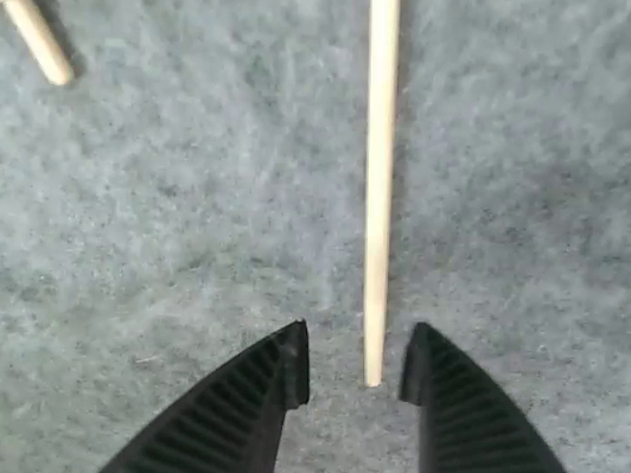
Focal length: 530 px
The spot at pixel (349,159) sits 13.4 centimeters from the camera.
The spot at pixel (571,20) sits 11.4 centimeters from the camera.
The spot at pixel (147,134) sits 14.0 centimeters from the camera.
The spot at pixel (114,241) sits 15.5 centimeters from the camera.
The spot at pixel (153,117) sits 13.7 centimeters from the camera.
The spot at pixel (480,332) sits 15.0 centimeters from the camera.
